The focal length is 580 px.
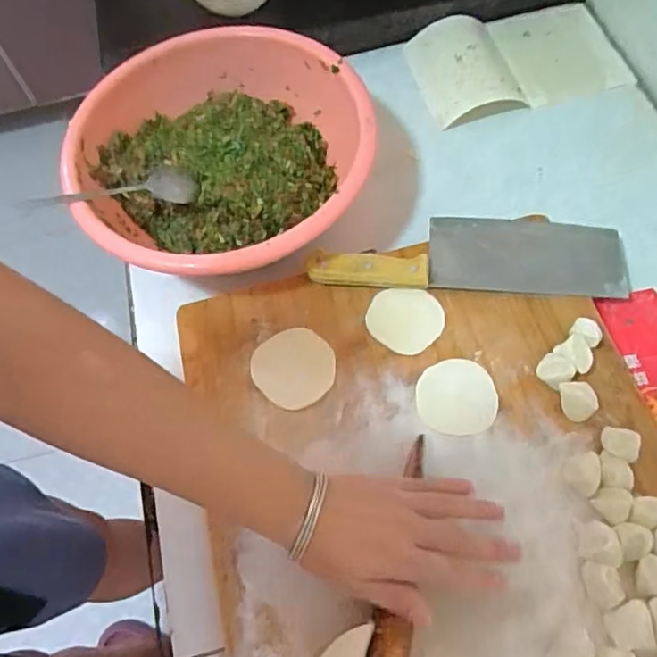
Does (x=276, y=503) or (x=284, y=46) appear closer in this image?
(x=276, y=503)

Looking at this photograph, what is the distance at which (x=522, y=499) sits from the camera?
1.470 ft

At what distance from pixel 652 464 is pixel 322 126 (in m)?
0.450

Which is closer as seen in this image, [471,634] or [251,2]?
[471,634]

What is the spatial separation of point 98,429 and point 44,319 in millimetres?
70

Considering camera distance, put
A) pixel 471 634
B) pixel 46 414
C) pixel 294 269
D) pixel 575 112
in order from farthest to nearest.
pixel 575 112 → pixel 294 269 → pixel 471 634 → pixel 46 414

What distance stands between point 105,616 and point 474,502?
104.9 cm

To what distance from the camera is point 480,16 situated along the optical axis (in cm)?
70.4

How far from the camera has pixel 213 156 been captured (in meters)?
0.572

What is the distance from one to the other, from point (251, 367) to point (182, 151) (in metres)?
0.229

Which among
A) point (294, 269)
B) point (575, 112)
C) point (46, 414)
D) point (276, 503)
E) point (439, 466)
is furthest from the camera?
point (575, 112)

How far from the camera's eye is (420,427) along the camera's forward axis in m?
0.480

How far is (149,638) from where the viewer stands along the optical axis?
3.416 feet

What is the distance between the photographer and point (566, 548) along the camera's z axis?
0.428 m

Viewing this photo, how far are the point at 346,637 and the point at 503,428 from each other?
198mm

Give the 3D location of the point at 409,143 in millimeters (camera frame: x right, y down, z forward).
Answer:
(90, -207, 647)

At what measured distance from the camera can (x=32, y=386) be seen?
30.3 centimetres

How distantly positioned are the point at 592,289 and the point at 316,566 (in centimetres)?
33.8

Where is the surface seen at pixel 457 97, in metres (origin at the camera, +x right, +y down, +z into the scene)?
(0.144, -0.258, 0.646)

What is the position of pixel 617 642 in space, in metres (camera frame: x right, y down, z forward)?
(0.199, 0.216, 0.398)

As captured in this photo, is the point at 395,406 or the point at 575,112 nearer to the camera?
the point at 395,406

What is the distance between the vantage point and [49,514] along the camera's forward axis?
1.975 ft

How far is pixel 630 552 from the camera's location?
16.43 inches
